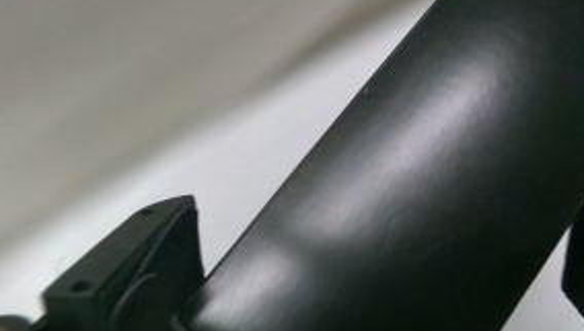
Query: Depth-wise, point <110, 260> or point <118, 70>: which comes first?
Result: point <110, 260>
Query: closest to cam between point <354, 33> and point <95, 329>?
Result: point <95, 329>
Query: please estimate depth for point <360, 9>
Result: roughly 148 millimetres
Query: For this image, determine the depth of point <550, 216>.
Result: roughly 74 millimetres
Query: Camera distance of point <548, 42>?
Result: roughly 80 millimetres
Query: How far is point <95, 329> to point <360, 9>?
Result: roughly 124 millimetres
